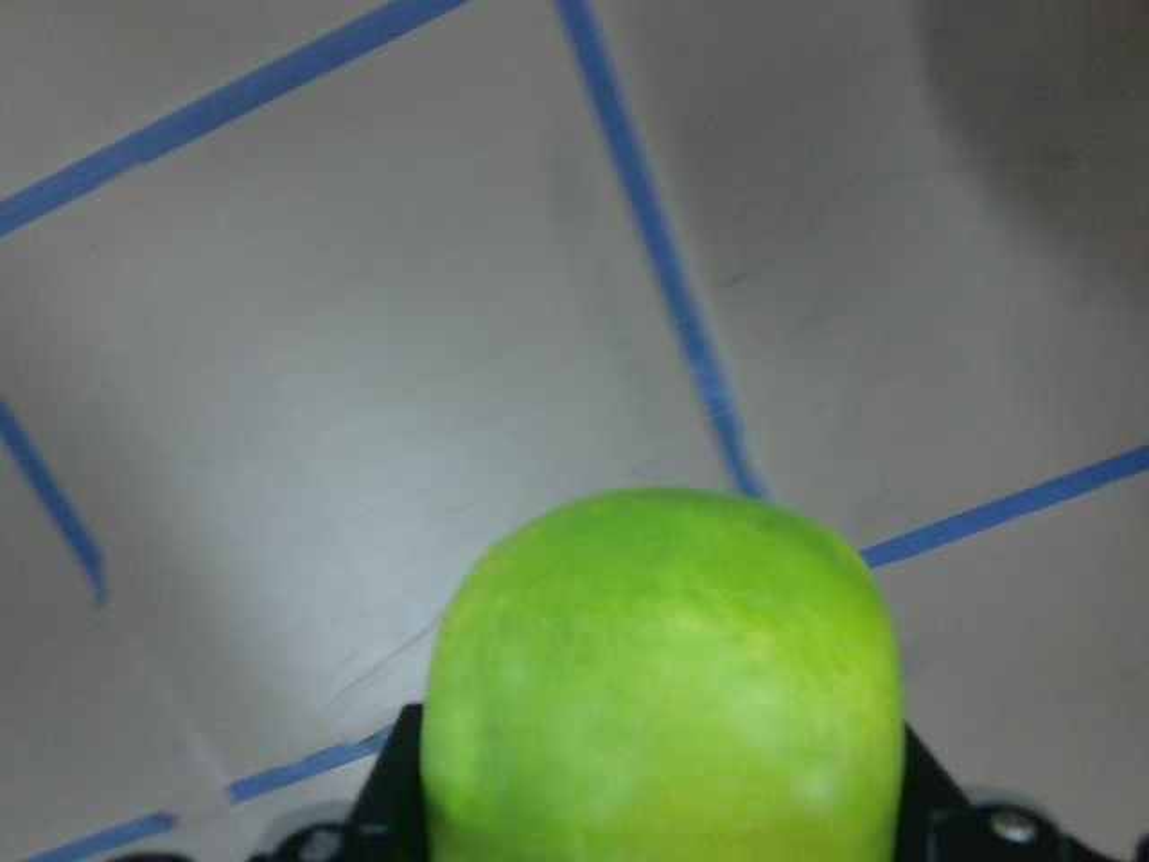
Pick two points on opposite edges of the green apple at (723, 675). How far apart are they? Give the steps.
True size ≈ 7.1 cm
Edges: (429, 675), (898, 675)
Size in the image = 898 − 429 = 469 px
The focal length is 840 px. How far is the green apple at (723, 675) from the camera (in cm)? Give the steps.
Depth = focal length × true size ÷ size in the image = 840 × 7.1 ÷ 469 = 12.7 cm
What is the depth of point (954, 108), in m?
0.265
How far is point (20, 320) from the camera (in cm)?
29.1
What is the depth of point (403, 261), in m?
0.282
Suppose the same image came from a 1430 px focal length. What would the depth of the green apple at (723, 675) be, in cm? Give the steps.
Depth = focal length × true size ÷ size in the image = 1430 × 7.1 ÷ 469 = 21.6 cm
